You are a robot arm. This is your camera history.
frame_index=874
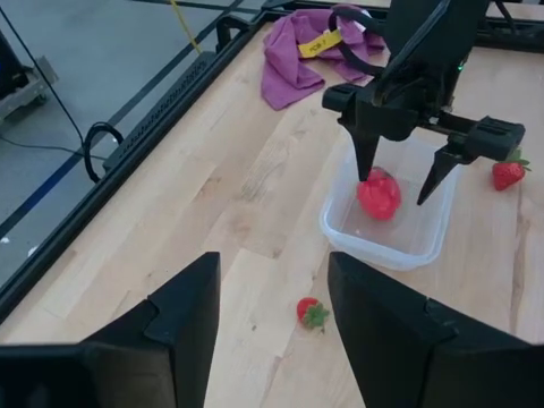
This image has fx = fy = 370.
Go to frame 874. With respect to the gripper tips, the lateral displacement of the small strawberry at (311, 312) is 5.5 cm to the right.
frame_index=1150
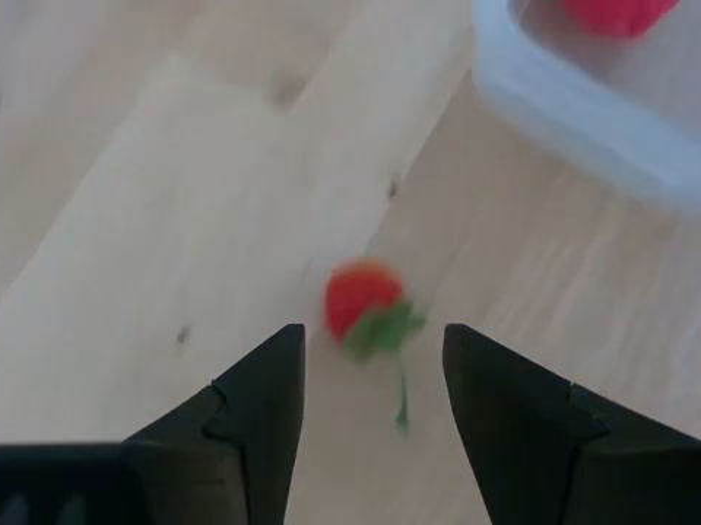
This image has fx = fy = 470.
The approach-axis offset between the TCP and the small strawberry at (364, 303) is 3.2 cm.
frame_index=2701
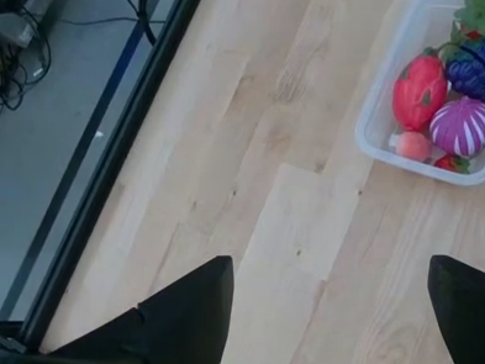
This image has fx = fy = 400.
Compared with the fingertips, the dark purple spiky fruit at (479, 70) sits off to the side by 13.9 cm to the right.
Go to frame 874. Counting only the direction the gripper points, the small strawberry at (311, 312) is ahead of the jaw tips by 20.9 cm.
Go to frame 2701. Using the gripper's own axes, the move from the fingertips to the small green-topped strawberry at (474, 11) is 13.5 cm to the right, 9.6 cm up and 26.9 cm forward.
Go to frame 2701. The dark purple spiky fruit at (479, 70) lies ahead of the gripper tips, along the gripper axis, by 25.1 cm.
